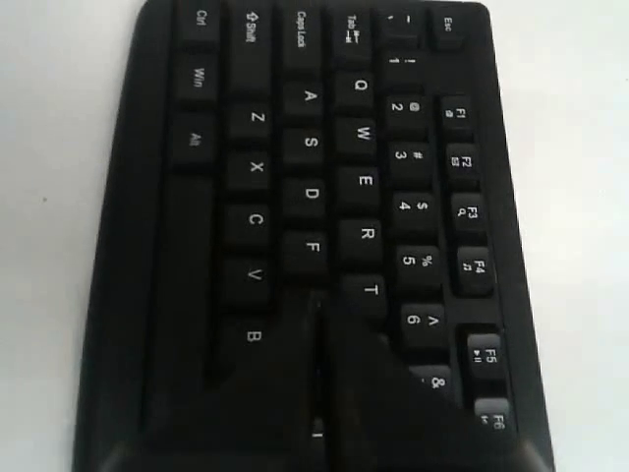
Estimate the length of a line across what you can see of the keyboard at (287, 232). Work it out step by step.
Physical size: about 14.3 cm
Endpoints: (99, 236), (517, 229)
Apparent size = sqrt((517 - 99)^2 + (236 - 229)^2) = 418 px
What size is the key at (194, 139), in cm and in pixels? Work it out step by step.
Physical size: about 2.0 cm
Endpoints: (194, 113), (194, 167)
Apparent size = 167 - 113 = 54 px
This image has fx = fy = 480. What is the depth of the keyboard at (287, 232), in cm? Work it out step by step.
Distance = focal length * physical size / apparent size = 480 * 14.3 / 418 = 16.4 cm
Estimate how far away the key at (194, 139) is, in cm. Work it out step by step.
Distance = focal length * physical size / apparent size = 480 * 2.0 / 54 = 17.8 cm
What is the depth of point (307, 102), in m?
0.176
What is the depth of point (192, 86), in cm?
17.4
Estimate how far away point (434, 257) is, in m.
0.162
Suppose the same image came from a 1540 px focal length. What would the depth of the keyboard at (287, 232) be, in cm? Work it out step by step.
Distance = focal length * physical size / apparent size = 1540 * 14.3 / 418 = 52.7 cm
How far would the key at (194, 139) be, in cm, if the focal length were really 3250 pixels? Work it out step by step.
Distance = focal length * physical size / apparent size = 3250 * 2.0 / 54 = 120.4 cm
